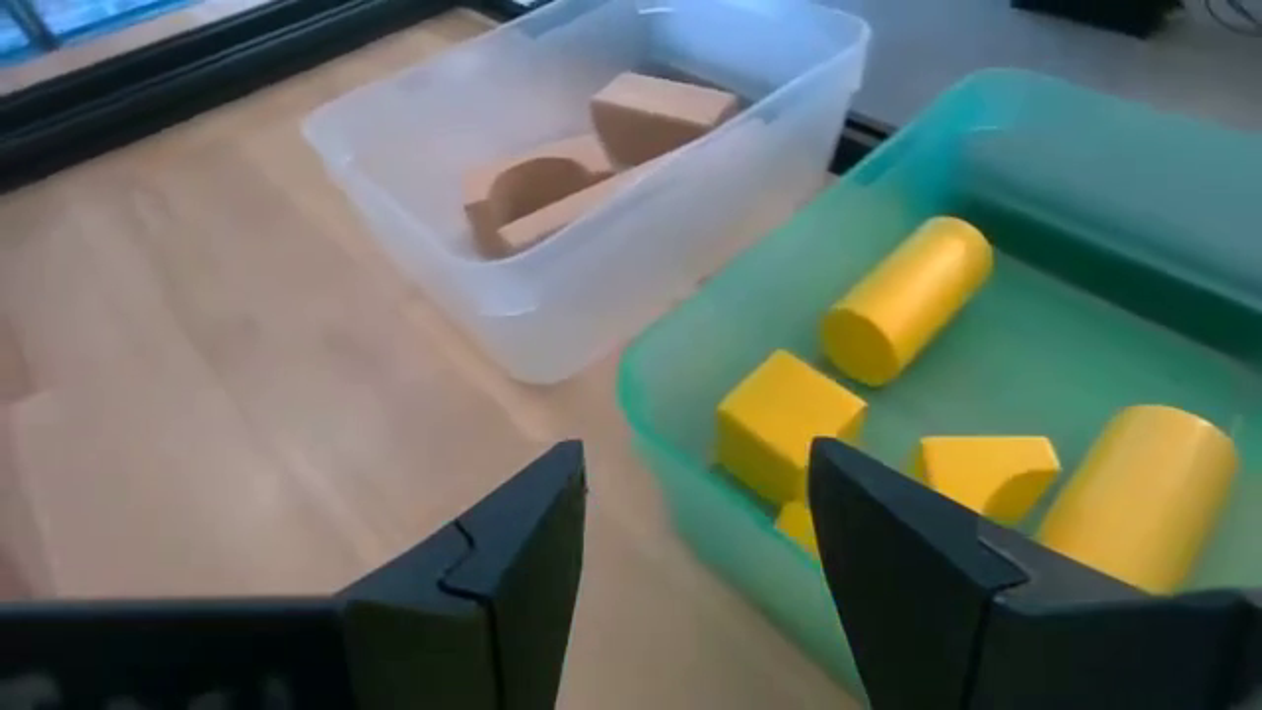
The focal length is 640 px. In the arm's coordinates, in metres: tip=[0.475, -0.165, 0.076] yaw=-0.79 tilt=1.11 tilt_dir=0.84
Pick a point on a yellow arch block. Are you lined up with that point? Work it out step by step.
Yellow arch block: at (992, 472)
Spot straight below the gripper: (717, 637)
Gap right in the picture: about 0.063 m
Gap up in the picture: about 0.017 m
Picture right, in the arm's axes = (cos(yaw), sin(yaw)) = (cos(-0.79), sin(-0.79)) = (0.704, -0.710)
Picture up, in the arm's axes = (-sin(yaw), cos(yaw)) = (0.710, 0.704)
Move = gap right * picture right + gap up * picture up = 0.063 * (0.704, -0.710) + 0.017 * (0.710, 0.704) = (0.056, -0.033) m
New position = tip + move = (0.475, -0.165) + (0.056, -0.033) = (0.531, -0.198) m
Distance to move = sqrt(0.056^2 + (-0.033)^2) = 0.065 m
Lined up (within 0.02 m)? 0.065 >= 0.02, so no
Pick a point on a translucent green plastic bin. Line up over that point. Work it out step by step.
Translucent green plastic bin: at (1107, 188)
Spot straight below the gripper: (717, 637)
Gap right in the picture: about 0.139 m
Gap up in the picture: about 0.125 m
Picture right, in the arm's axes = (cos(yaw), sin(yaw)) = (cos(-0.79), sin(-0.79)) = (0.704, -0.710)
Picture up, in the arm's axes = (-sin(yaw), cos(yaw)) = (0.710, 0.704)
Move = gap right * picture right + gap up * picture up = 0.139 * (0.704, -0.710) + 0.125 * (0.710, 0.704) = (0.187, -0.011) m
New position = tip + move = (0.475, -0.165) + (0.187, -0.011) = (0.662, -0.176) m
Distance to move = sqrt(0.187^2 + (-0.011)^2) = 0.187 m
Lined up to begin with (within 0.02 m)? 0.187 >= 0.02, so no
